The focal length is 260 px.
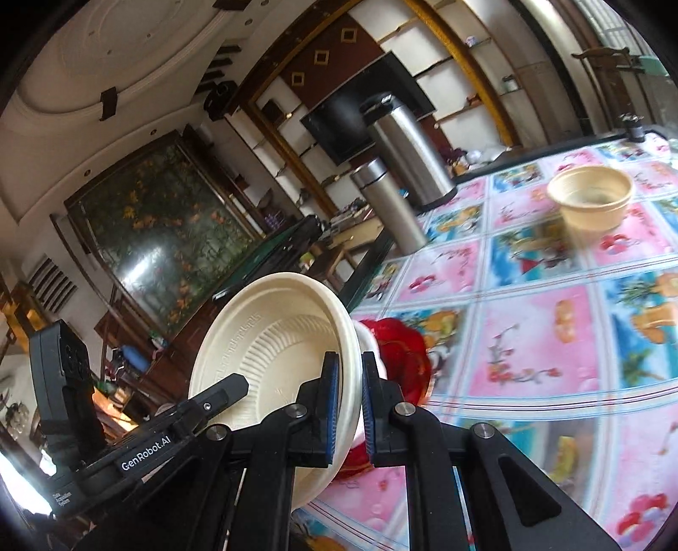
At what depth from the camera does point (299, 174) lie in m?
2.913

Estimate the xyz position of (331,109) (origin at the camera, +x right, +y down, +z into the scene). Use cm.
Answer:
(-14.4, -180.2, 212.2)

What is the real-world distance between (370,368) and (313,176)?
126.43 inches

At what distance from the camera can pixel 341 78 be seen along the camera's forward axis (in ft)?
6.279

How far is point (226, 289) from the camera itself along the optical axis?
1.942 m

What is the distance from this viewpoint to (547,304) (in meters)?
0.212

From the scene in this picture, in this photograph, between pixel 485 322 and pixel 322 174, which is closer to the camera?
pixel 485 322

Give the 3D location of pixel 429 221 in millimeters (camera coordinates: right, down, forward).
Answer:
(187, -155, 545)

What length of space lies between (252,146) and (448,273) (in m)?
3.294

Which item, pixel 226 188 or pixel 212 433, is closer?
pixel 212 433

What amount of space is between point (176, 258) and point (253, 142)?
1713 millimetres

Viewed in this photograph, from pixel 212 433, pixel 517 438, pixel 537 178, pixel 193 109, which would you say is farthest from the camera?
pixel 193 109

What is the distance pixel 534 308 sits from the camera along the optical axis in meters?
0.223

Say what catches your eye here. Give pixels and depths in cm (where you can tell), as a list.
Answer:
- flowered tablecloth (530, 339): 20.2 cm
- cream bowl (591, 199)

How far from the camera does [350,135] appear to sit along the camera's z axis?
2.285m

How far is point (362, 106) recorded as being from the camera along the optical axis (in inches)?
19.70

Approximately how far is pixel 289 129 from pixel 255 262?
1813 millimetres

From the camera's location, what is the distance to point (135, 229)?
7.286ft
